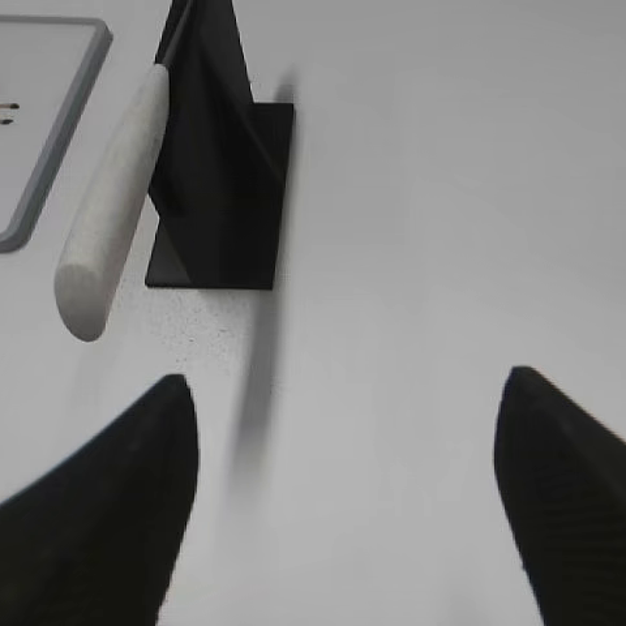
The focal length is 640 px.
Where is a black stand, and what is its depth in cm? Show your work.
Position in the image: (218, 183)
Endpoints: (206, 287), (236, 28)
Size in the image = √((236 − 206)² + (287 − 28)²) = 261 px
Physical size ≈ 16.2 cm
Depth = focal length × physical size / size in the image = 640 × 16.2 / 261 = 39.7 cm
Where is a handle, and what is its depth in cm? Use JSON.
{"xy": [97, 248], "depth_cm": 22.6}
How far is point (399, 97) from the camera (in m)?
0.467
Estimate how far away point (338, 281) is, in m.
0.388
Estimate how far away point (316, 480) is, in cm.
32.9
